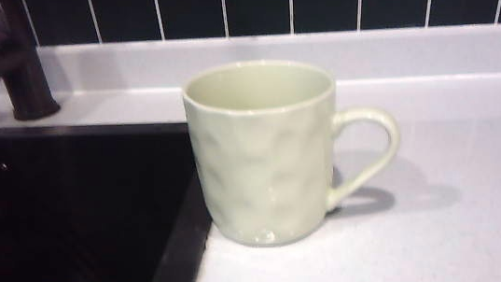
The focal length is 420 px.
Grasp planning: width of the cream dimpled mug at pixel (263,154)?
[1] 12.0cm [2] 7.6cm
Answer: 1
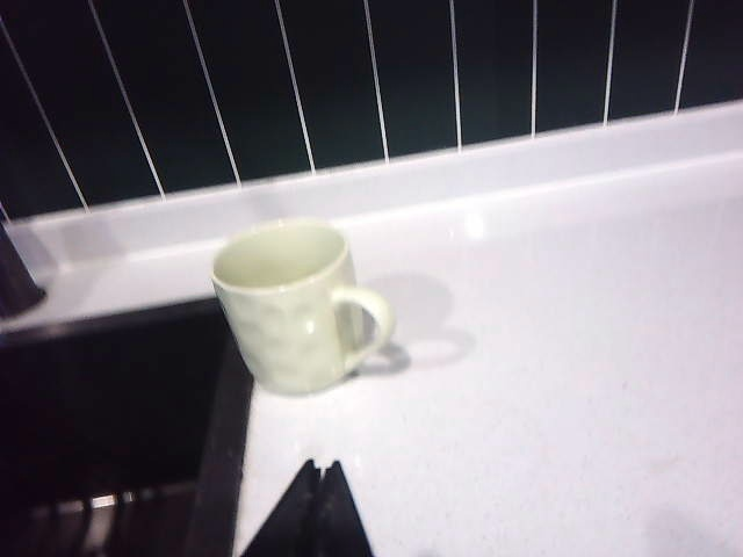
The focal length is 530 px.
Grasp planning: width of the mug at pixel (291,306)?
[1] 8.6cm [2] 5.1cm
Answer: 1
